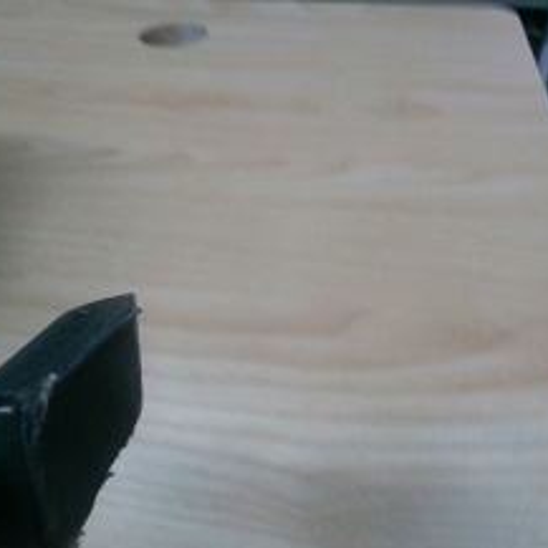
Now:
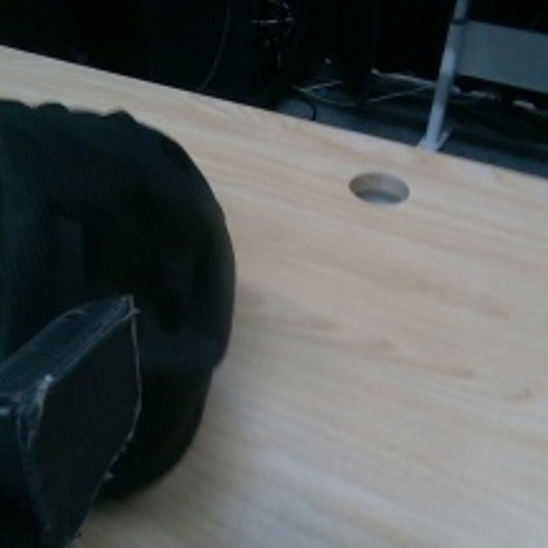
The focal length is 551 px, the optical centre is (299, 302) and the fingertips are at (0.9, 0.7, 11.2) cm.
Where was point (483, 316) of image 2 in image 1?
[293, 114]
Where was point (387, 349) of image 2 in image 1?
[182, 159]
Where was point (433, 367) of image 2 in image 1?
[235, 164]
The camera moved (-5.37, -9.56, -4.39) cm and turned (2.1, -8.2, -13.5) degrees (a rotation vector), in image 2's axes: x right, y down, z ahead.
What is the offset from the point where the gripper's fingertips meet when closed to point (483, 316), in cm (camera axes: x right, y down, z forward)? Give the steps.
In image 1: (293, 114)
Lens distortion: small
Without the rotation = (293, 114) rotated by (-2.1, 8.2, 13.5) degrees = (413, 147)
Parallax in y = 147 - 316 = -169 px
Pixels from centre = 147 - 302 = -155 px
Depth = (focal length × move down - pixels from centre × move ahead) / parallax = (551 × (-9.56) - (-155) × (-4.39)) / (-169) = (-5267.56 - 680.45) / (-169) = -5948.01 / (-169) = 35.2 cm
Right of the camera = (x - centre x) × depth / focal length = (483 - 299) × 35.2 / 551 = 11.8 cm
Down from the camera = (y - centre y) × depth / focal length = (316 - 302) × 35.2 / 551 = 0.9 cm
Offset = (right, down, depth) - fingertips = (11.8, 0.9, 35.2) - (0.9, 0.7, 11.2) = (10.9, 0.2, 24.0) cm
If I closed now, would that point be between the fingertips? no
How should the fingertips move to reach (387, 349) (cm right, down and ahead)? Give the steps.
In image 1: (182, 159)
Lens distortion: small
Without the rotation = (182, 159) rotated by (-2.1, 8.2, 13.5) degrees = (296, 169)
Parallax in y = 169 - 349 = -180 px
Pixels from centre = 169 - 302 = -133 px
Depth = (focal length × move down - pixels from centre × move ahead) / parallax = (551 × (-9.56) - (-133) × (-4.39)) / (-180) = (-5267.56 - 583.87) / (-180) = -5851.43 / (-180) = 32.5 cm
Right of the camera = (x - centre x) × depth / focal length = (387 - 299) × 32.5 / 551 = 5.2 cm
Down from the camera = (y - centre y) × depth / focal length = (349 - 302) × 32.5 / 551 = 2.8 cm
Offset = (right, down, depth) - fingertips = (5.2, 2.8, 32.5) - (0.9, 0.7, 11.2) = (4.3, 2.1, 21.3) cm
If I closed now, would that point be between the fingertips? no
